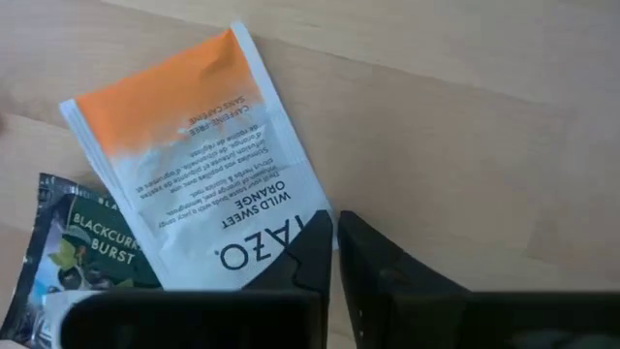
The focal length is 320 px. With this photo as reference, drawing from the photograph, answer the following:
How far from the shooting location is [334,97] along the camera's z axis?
0.101 m

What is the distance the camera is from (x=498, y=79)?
3.68 inches

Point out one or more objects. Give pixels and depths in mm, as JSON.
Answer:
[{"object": "black sachet", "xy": [72, 254], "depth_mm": 114}]

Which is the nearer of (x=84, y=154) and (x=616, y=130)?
(x=616, y=130)

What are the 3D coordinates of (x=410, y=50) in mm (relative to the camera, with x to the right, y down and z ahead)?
(31, -38, 96)

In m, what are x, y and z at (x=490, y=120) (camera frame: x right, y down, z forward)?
(0.055, -0.016, 0.095)

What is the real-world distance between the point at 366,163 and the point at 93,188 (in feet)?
0.328

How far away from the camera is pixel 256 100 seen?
0.100 m

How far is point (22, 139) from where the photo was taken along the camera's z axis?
4.71 inches

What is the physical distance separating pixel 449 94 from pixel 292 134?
1.98 inches

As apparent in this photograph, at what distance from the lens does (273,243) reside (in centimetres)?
10.4

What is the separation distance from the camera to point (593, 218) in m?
0.094

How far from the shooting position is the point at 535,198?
3.78 inches

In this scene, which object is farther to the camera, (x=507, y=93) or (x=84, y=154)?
(x=84, y=154)

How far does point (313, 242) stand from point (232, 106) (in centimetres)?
5.3

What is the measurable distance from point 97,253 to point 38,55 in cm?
7.5

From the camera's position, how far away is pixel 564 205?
0.095 meters
